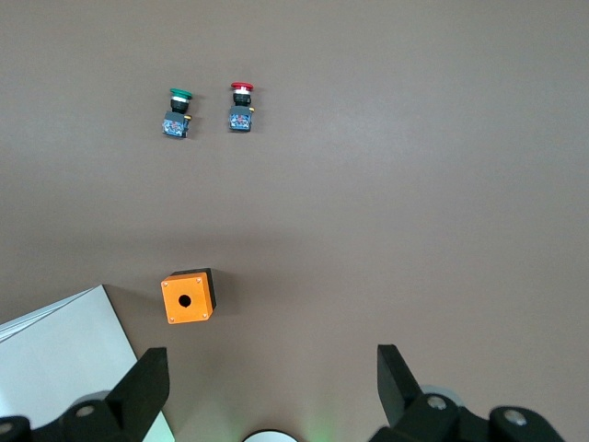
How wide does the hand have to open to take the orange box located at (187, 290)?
The physical width of the orange box located at (187, 290) comes out to 8.4 centimetres.

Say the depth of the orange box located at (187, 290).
The distance from the camera to the orange box located at (187, 290) is 61.2 centimetres.

